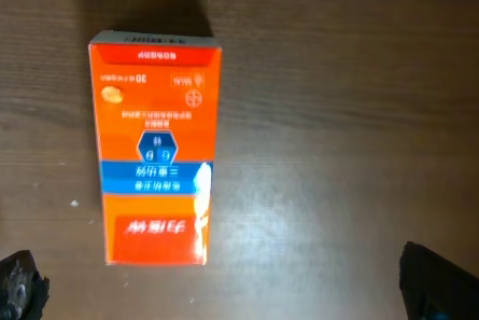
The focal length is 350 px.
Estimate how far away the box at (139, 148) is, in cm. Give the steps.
True size ≈ 6.6 cm
Edge pixels: (98, 146), (214, 152)
Size in pixels = √((214 - 98)² + (152 - 146)²) = 116 px
Depth = focal length × true size / size in pixels = 350 × 6.6 / 116 = 19.9 cm
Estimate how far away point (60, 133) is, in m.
0.233
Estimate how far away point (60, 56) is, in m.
0.214
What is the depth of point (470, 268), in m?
0.309
